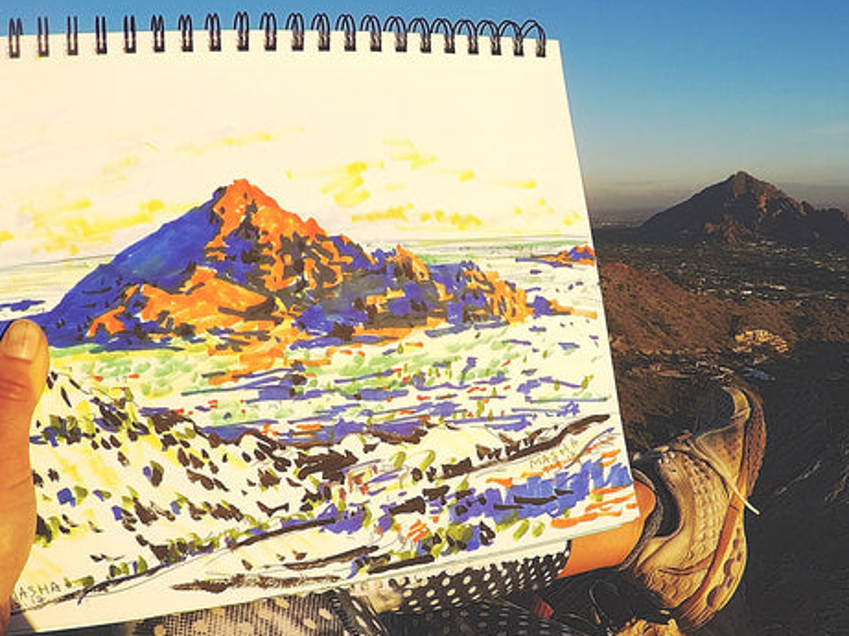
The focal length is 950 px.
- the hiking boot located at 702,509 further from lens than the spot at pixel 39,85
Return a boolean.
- true
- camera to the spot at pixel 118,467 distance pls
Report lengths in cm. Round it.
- 62cm
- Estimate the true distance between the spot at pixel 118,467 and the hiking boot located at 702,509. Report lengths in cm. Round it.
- 51cm
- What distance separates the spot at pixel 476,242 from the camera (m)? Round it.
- 0.73m
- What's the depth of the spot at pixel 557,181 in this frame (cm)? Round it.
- 76cm
